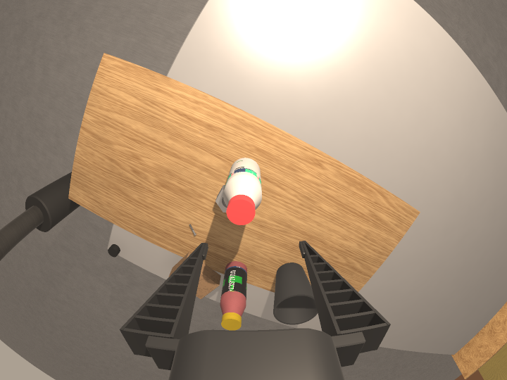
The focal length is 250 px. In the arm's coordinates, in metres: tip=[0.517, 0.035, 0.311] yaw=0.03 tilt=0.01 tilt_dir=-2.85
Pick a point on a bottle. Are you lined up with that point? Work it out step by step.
Bottle: pixel (243, 191)
Spot straight below the gripper: (254, 159)
Offset right in the picture: about -0.011 m
Offset up in the picture: about -0.006 m
Picture right, in the arm's axes = (cos(yaw), sin(yaw)) = (cos(0.03), sin(0.03)) = (1.000, 0.030)
Picture up, in the arm's axes = (-sin(yaw), cos(yaw)) = (-0.030, 1.000)
Move = offset right * picture right + offset up * picture up = -0.011 * (1.000, 0.030) + (-0.006) * (-0.030, 1.000) = (-0.011, -0.006) m
New position = tip + move = (0.517, 0.035) + (-0.011, -0.006) = (0.506, 0.029) m
Distance to move = sqrt((-0.011)^2 + (-0.006)^2) = 0.013 m
Lined up (within 0.02 m)? 0.013 < 0.02, so yes
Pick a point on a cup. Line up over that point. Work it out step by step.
Cup: pixel (292, 286)
Spot straight below the gripper: (254, 159)
Offset right in the picture: about 0.060 m
Offset up in the picture: about -0.190 m
Picture right, in the arm's axes = (cos(yaw), sin(yaw)) = (cos(0.03), sin(0.03)) = (1.000, 0.030)
Picture up, in the arm's axes = (-sin(yaw), cos(yaw)) = (-0.030, 1.000)
Move = offset right * picture right + offset up * picture up = 0.060 * (1.000, 0.030) + (-0.190) * (-0.030, 1.000) = (0.066, -0.188) m
New position = tip + move = (0.517, 0.035) + (0.066, -0.188) = (0.583, -0.153) m
Distance to move = sqrt(0.066^2 + (-0.188)^2) = 0.199 m
Lined up already (within 0.02 m)? 0.199 >= 0.02, so no
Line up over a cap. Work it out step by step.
Cap: pixel (114, 250)
Spot straight below the gripper: (254, 159)
Offset right in the picture: about -0.277 m
Offset up in the picture: about -0.171 m
Picture right, in the arm's axes = (cos(yaw), sin(yaw)) = (cos(0.03), sin(0.03)) = (1.000, 0.030)
Picture up, in the arm's axes = (-sin(yaw), cos(yaw)) = (-0.030, 1.000)
Move = offset right * picture right + offset up * picture up = -0.277 * (1.000, 0.030) + (-0.171) * (-0.030, 1.000) = (-0.272, -0.179) m
New position = tip + move = (0.517, 0.035) + (-0.272, -0.179) = (0.245, -0.144) m
Distance to move = sqrt((-0.272)^2 + (-0.179)^2) = 0.326 m
Lined up already (within 0.02 m)? 0.326 >= 0.02, so no
